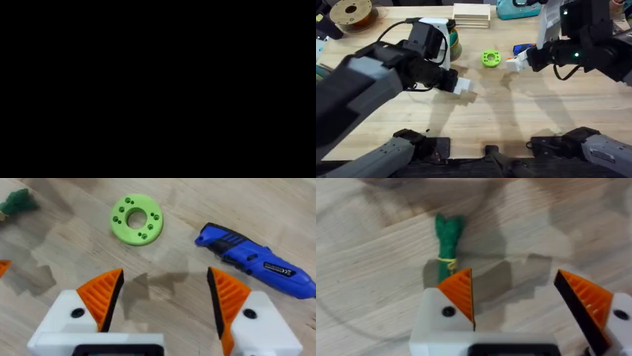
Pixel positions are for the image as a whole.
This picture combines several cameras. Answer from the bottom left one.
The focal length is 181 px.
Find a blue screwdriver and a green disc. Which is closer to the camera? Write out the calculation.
Blue screwdriver: pixel (257, 259), depth ≈ 25.8 cm
Green disc: pixel (137, 218), depth ≈ 32.2 cm
Comparison: 25.8 < 32.2
Answer: blue screwdriver
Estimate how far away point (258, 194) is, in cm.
32.7
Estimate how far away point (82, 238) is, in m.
0.32
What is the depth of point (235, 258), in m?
0.27
